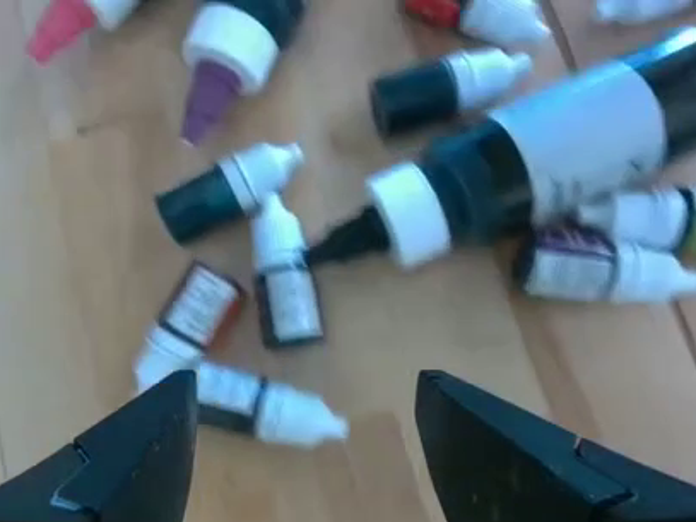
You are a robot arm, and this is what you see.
distance, fingertips to the white label at (561, 146) = 96 millimetres
